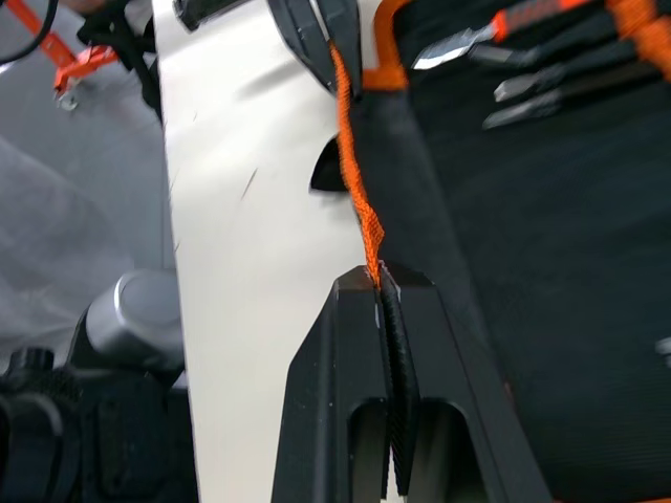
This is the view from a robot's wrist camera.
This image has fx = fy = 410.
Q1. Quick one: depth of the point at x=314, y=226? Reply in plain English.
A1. Around 6.5 inches.

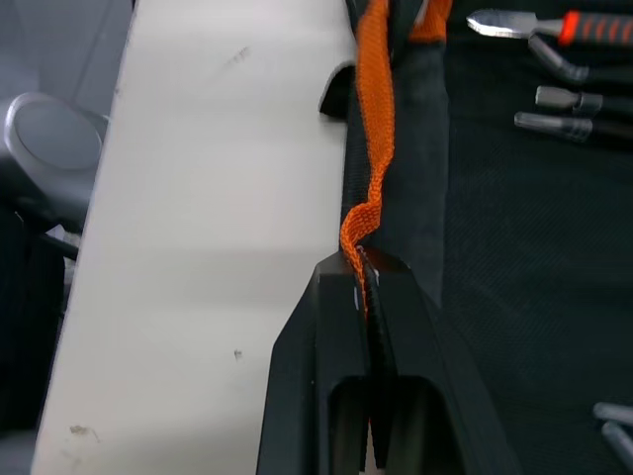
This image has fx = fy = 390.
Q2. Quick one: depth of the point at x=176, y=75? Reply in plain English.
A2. Around 5.4 inches.

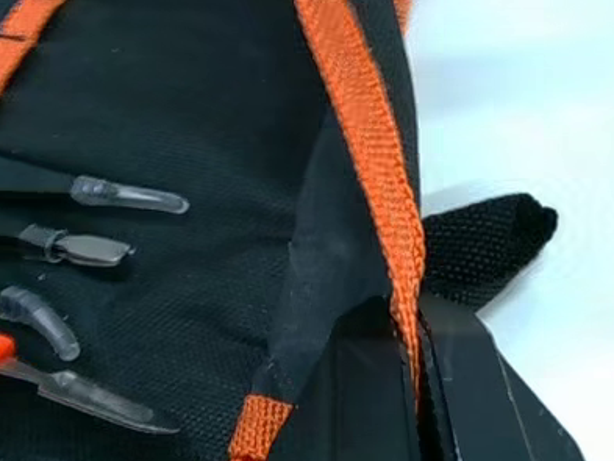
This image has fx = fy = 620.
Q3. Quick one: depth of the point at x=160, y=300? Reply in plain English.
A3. Around 4.6 inches.

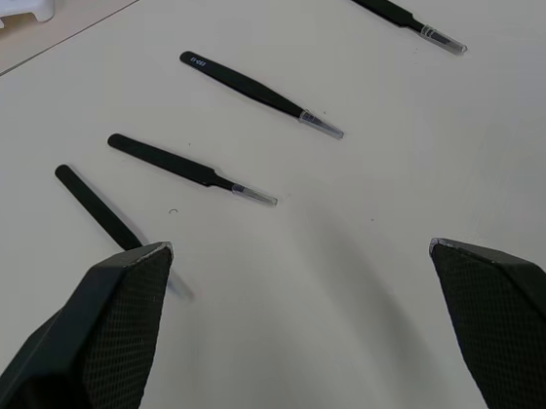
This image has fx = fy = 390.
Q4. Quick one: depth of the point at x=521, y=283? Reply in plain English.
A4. Around 2.7 inches.

